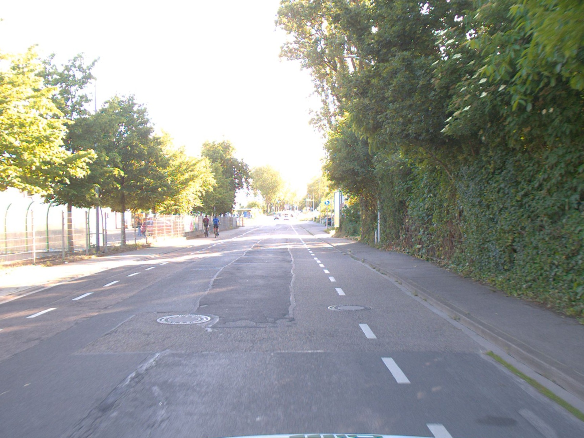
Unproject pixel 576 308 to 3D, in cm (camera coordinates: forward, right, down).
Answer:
(844, 412, 123)

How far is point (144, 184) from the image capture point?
98.1 ft

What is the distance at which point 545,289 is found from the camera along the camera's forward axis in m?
9.60

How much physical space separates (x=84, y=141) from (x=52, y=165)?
6596 millimetres

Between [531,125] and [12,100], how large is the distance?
40.0ft

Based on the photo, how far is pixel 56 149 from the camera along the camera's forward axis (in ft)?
54.5

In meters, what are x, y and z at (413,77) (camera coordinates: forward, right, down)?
(11.37, 2.35, -2.62)

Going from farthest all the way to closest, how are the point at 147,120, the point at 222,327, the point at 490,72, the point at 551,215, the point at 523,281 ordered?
the point at 147,120 → the point at 523,281 → the point at 551,215 → the point at 490,72 → the point at 222,327

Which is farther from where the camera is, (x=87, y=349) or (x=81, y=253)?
(x=81, y=253)

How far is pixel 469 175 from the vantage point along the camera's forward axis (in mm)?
12978

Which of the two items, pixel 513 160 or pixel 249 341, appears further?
pixel 513 160

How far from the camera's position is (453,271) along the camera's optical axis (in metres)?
14.1

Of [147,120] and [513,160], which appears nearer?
[513,160]

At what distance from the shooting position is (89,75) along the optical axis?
2382 centimetres

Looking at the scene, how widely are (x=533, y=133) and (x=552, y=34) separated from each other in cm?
499

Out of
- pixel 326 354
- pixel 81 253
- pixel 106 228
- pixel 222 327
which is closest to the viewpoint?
pixel 326 354

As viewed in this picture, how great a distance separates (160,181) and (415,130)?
2172 centimetres

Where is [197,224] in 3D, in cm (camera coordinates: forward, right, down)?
(5233, -834, 49)

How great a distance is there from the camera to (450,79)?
10177 mm

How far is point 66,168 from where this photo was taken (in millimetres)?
16826

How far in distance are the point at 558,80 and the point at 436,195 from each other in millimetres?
10621

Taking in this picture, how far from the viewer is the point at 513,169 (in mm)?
10776

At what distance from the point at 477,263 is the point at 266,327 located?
7070 millimetres
